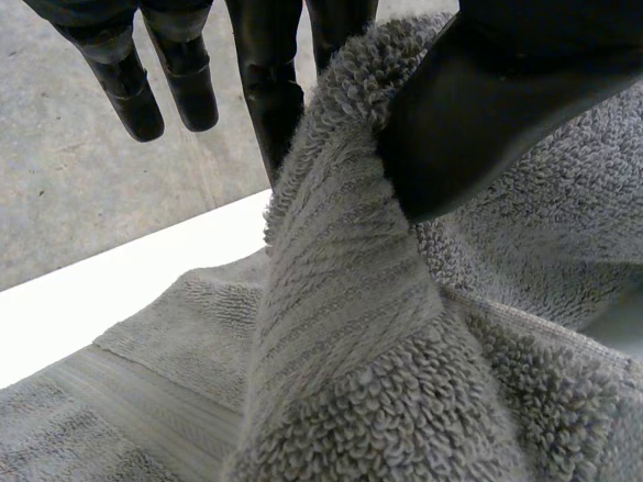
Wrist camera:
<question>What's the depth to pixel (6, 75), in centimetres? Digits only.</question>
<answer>51.7</answer>
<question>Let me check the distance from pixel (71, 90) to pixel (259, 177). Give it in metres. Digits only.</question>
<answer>0.290</answer>
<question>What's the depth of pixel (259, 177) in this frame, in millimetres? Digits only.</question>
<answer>730</answer>
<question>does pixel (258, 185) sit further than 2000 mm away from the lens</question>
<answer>No</answer>
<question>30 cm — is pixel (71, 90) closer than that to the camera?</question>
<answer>No</answer>
